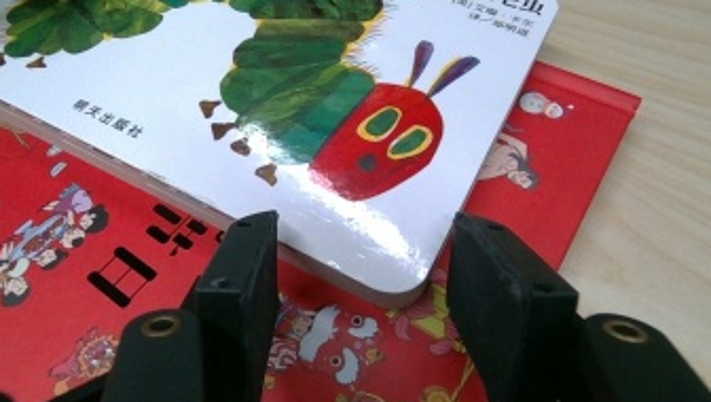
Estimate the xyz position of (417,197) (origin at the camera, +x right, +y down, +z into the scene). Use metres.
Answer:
(0.013, -0.001, 0.100)

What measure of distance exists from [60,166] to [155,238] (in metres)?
0.044

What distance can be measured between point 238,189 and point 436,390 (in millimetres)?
62

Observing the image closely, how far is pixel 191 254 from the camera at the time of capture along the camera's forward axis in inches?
4.62

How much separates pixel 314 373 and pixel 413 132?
0.061 meters

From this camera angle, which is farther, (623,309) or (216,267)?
(623,309)

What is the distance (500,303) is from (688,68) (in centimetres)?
15.4

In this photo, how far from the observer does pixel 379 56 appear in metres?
0.135

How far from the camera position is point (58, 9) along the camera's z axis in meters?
0.152

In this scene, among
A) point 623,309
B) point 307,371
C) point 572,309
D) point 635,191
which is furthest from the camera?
point 635,191

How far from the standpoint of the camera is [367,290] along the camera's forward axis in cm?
9.6

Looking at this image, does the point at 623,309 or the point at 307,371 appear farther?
the point at 623,309

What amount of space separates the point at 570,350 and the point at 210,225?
0.280ft

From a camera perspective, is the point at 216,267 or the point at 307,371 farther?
the point at 307,371

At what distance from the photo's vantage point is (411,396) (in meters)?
0.099

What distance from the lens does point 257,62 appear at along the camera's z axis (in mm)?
132

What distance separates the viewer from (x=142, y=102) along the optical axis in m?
0.119

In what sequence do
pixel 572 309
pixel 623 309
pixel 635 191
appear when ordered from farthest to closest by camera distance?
pixel 635 191, pixel 623 309, pixel 572 309

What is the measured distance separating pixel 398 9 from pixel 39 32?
0.118 meters

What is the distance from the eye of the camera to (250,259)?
0.235 ft

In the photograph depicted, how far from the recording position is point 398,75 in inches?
5.10

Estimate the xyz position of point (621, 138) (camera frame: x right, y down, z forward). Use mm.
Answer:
(78, -18, 142)

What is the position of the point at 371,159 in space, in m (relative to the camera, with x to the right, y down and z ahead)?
(0.003, -0.009, 0.106)
